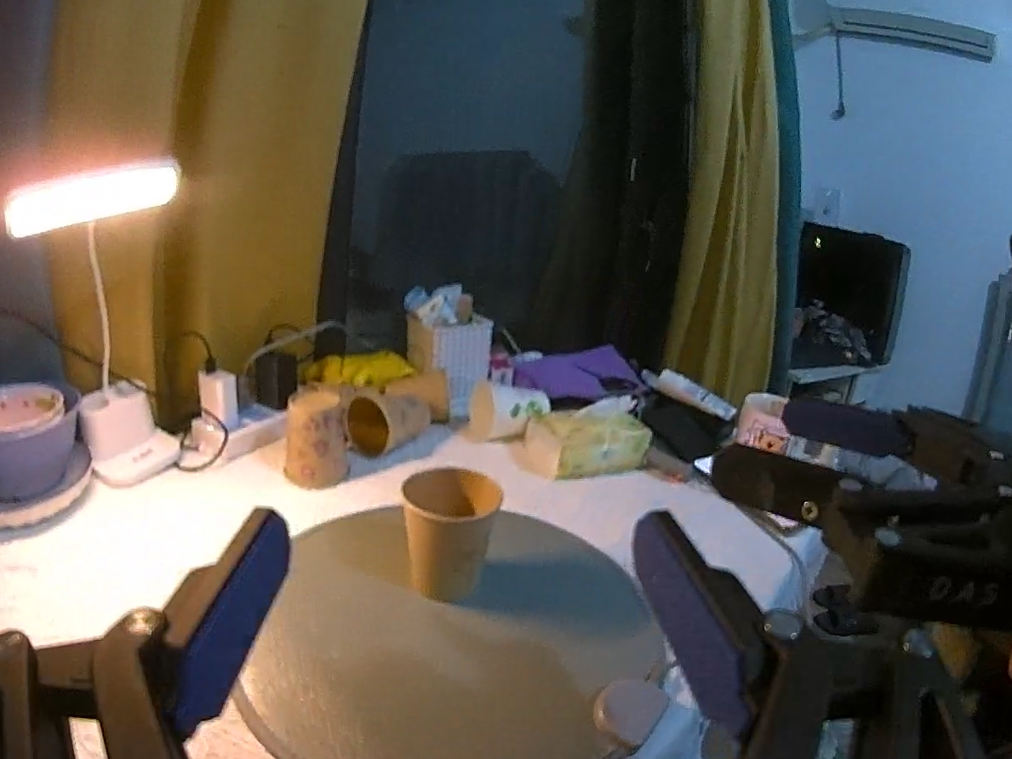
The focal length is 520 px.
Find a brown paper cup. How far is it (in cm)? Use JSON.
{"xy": [449, 533], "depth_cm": 33.3}
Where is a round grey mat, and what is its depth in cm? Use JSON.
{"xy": [453, 661], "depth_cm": 30.6}
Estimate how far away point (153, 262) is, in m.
0.483
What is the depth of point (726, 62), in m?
0.960
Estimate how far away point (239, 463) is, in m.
0.537
